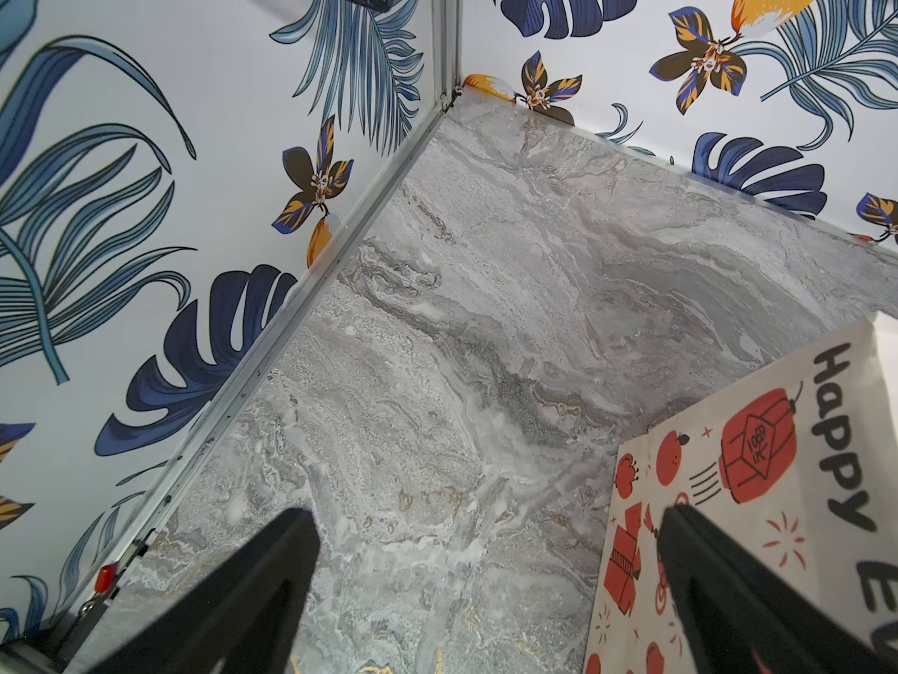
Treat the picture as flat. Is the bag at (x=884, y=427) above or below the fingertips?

above

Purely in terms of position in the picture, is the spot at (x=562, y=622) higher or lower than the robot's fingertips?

lower

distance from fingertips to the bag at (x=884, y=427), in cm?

15.2

